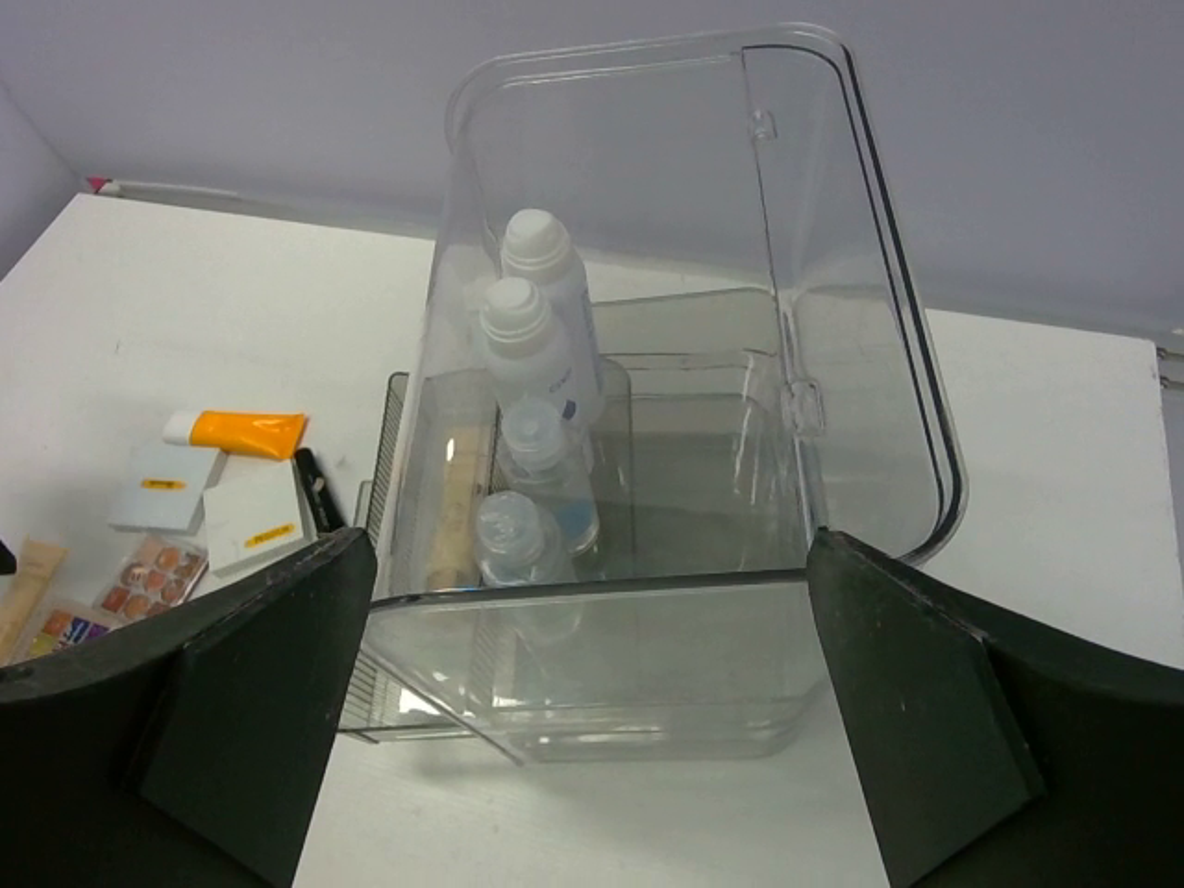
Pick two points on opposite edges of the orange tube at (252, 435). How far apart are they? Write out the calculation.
Real size ≈ 12.1 cm
Opposite edges: (165, 432), (300, 437)
Apparent size = sqrt((300 - 165)^2 + (437 - 432)^2) = 135 px
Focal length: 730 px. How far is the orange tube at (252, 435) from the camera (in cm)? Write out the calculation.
Distance = focal length * real size / apparent size = 730 * 12.1 / 135 = 65.4 cm
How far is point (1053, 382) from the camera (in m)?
0.57
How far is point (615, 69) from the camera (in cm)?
32.1
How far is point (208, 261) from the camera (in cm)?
74.8
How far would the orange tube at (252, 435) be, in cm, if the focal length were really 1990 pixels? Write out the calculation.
Distance = focal length * real size / apparent size = 1990 * 12.1 / 135 = 178.4 cm
